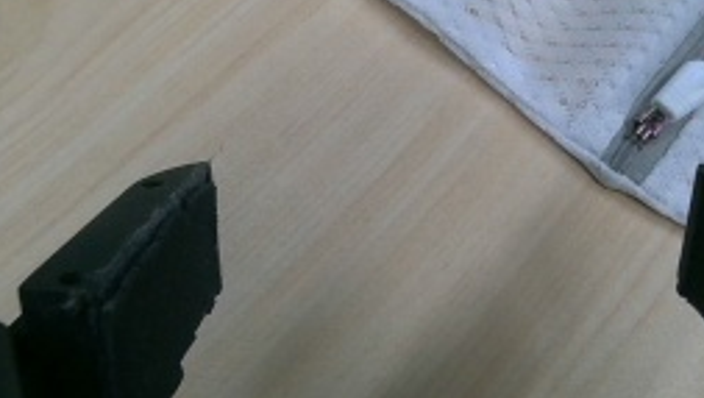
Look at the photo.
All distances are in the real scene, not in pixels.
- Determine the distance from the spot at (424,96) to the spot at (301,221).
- 4.5 cm
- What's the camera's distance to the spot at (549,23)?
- 16.2 cm
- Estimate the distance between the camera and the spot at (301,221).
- 14.3 cm
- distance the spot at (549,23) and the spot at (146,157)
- 11.2 cm
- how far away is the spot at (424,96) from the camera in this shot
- 15.5 cm
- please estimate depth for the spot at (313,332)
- 13.4 cm
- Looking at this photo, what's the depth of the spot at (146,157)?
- 14.9 cm
